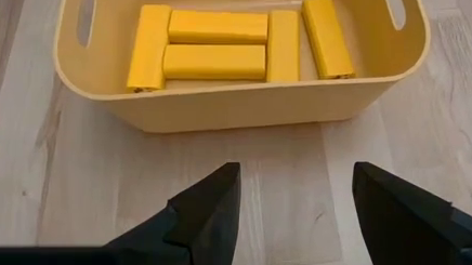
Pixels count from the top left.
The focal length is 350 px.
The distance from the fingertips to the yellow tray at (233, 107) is 94 millimeters.
